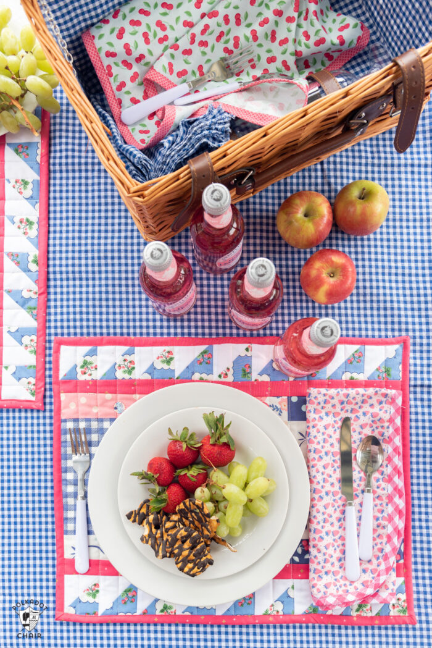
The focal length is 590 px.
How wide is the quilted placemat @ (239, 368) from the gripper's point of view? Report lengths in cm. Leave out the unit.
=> 46.2
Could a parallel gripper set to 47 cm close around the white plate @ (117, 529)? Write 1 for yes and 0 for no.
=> 1
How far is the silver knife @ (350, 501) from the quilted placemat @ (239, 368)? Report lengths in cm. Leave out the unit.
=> 21.8
